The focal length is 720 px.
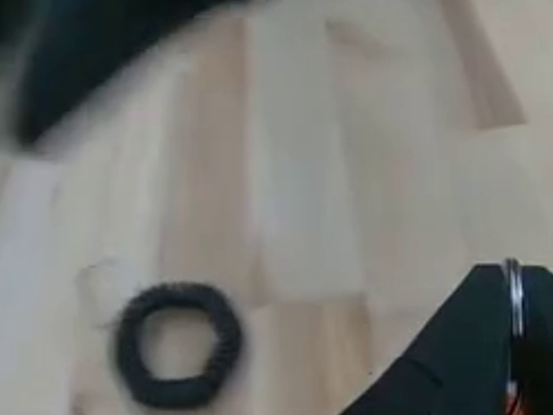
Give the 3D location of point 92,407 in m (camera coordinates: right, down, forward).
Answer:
(-0.059, 0.067, 0.267)

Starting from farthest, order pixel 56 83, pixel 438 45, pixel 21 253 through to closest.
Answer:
pixel 438 45 > pixel 21 253 > pixel 56 83

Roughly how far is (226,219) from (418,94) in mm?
114

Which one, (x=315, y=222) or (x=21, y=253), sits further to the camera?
(x=21, y=253)

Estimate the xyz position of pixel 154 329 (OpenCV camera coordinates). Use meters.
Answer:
(-0.042, 0.044, 0.285)

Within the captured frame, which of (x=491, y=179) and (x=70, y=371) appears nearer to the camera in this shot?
(x=70, y=371)

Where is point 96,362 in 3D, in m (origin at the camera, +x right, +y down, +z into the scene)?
(-0.061, 0.055, 0.280)

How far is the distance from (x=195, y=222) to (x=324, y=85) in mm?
103

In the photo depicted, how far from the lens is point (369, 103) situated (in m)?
0.36

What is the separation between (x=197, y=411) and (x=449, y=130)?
0.17 metres

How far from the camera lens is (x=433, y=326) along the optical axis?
82 millimetres

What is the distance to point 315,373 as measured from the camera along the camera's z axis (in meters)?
0.26

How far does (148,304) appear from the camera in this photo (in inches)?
11.14

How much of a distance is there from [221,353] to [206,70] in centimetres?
19.0

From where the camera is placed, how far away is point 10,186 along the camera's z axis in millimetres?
364

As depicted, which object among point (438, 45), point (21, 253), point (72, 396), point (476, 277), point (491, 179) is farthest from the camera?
point (438, 45)

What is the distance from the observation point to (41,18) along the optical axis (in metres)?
0.13

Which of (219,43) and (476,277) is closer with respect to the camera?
(476,277)

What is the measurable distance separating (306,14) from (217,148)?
122 mm

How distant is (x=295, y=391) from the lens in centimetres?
25.2

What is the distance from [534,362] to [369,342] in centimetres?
17.6

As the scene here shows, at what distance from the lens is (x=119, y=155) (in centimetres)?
36.5

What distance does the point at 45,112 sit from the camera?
0.415 ft
